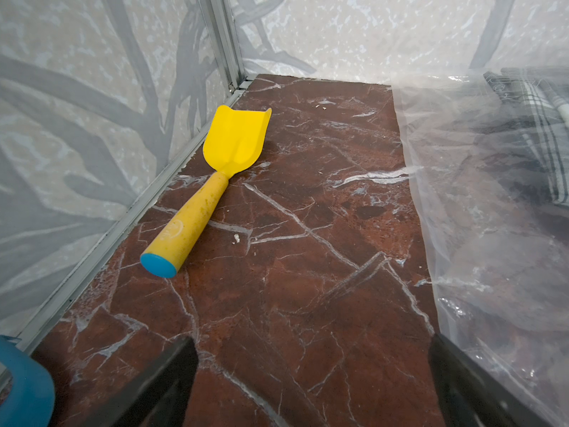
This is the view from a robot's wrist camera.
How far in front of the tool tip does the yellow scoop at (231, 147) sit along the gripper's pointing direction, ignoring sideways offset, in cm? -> 19.4 cm
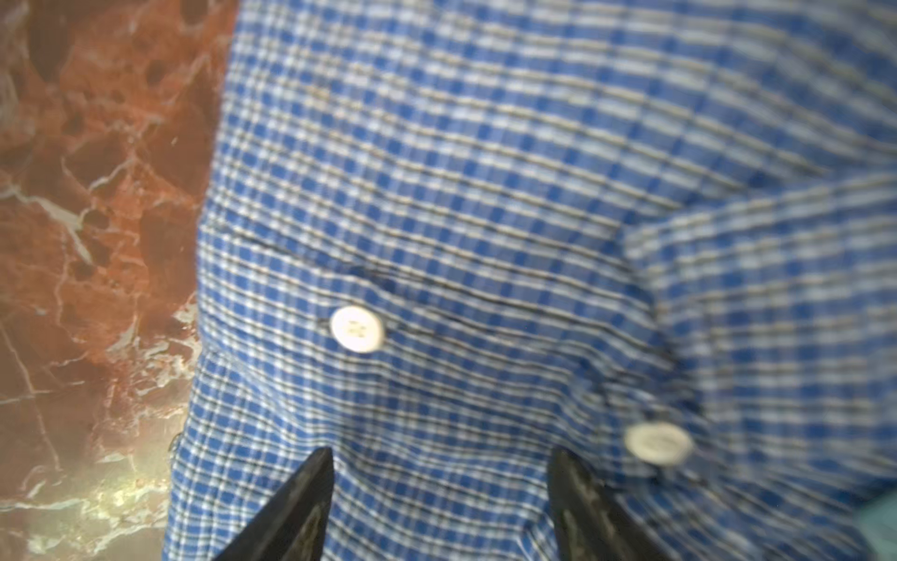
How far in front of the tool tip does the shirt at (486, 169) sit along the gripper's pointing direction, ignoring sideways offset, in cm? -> 1.1 cm
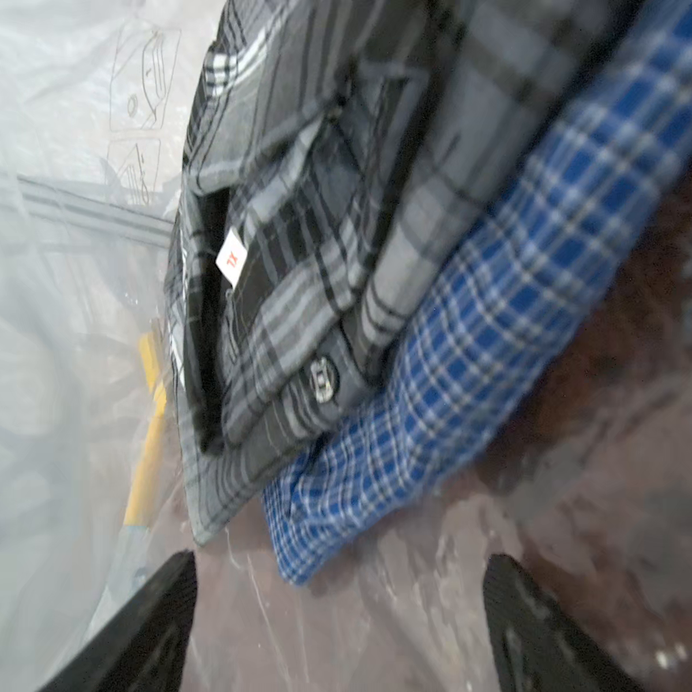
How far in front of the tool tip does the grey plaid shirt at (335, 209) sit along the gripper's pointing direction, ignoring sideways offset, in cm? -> 4.9 cm
